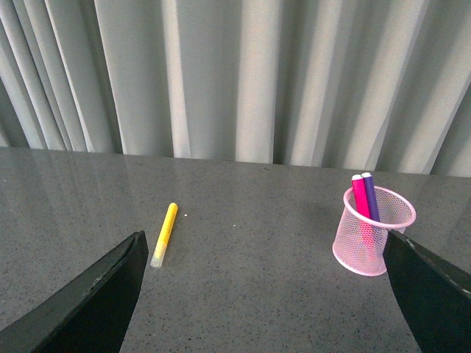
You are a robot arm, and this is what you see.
| left/right shift for the yellow marker | 12 centimetres left |
| fingertip plane to the yellow marker | 23 centimetres |
| the yellow marker vertical offset from gripper line, gripper frame | 23 centimetres down |
